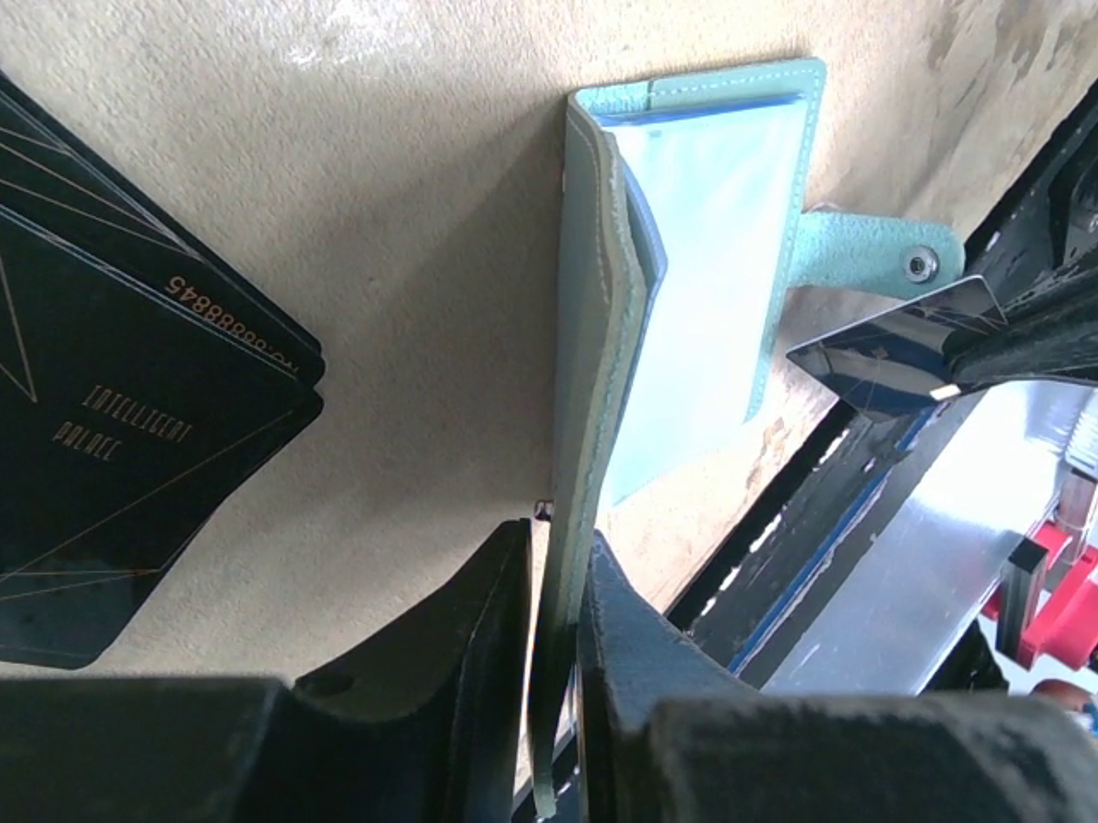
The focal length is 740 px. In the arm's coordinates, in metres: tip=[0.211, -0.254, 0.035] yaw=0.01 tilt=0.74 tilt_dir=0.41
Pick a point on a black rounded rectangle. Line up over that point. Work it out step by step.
Black rounded rectangle: pixel (42, 378)
Going straight down, the gripper lands at: (470, 469)
Gap right in the image ≈ -0.067 m
Gap up in the image ≈ 0.055 m
Image right, in the arm's axes = (cos(yaw), sin(yaw)) = (cos(0.01), sin(0.01)) = (1.000, 0.010)
Image up, in the arm's axes = (-sin(yaw), cos(yaw)) = (-0.010, 1.000)
Move = gap right × image right + gap up × image up = -0.067 × (1.000, 0.010) + 0.055 × (-0.010, 1.000) = (-0.068, 0.054) m
Goal = tip + move = (0.211, -0.254) + (-0.068, 0.054) = (0.143, -0.200) m
Length of the move = √((-0.068)² + 0.054²) = 0.087 m
Lined up before moving (within 0.02 m)? 0.087 ≥ 0.02, so no
